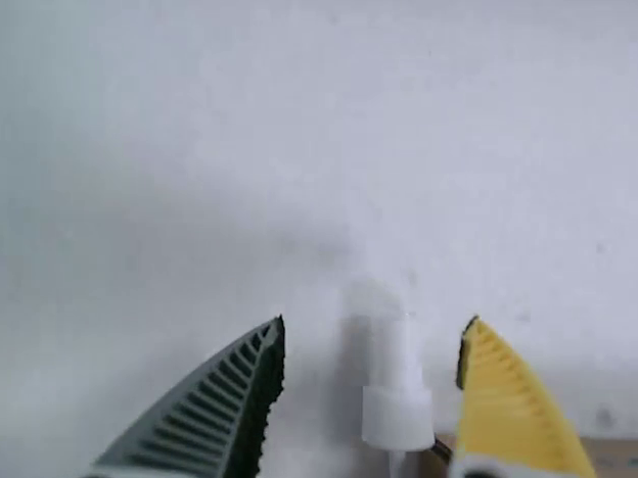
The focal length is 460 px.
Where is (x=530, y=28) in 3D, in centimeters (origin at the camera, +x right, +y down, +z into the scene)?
(9.4, -9.4, 20.6)

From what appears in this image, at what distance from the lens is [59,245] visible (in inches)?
6.89

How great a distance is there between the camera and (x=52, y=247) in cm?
17.5

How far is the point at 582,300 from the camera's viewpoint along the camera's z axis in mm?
195

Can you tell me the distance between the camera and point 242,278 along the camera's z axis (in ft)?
0.595

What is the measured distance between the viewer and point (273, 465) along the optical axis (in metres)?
0.178

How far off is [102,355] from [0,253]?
2.11 inches

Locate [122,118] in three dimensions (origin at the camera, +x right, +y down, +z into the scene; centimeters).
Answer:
(-7.7, -4.7, 18.1)

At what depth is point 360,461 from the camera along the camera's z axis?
0.589 ft

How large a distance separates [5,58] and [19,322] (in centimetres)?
10.1

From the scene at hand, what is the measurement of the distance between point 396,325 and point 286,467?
2.71 inches

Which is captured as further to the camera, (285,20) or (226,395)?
(285,20)

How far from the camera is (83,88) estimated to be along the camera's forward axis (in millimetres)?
181

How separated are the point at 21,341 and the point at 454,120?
190 millimetres

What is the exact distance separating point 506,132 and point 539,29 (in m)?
0.052

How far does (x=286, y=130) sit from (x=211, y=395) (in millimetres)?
121

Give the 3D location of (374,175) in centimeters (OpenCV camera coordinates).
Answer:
(2.3, -2.6, 19.0)

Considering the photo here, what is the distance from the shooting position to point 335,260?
0.186 m

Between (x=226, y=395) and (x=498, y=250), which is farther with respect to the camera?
(x=498, y=250)

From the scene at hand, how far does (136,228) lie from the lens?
0.179m

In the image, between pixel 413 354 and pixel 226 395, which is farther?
pixel 413 354
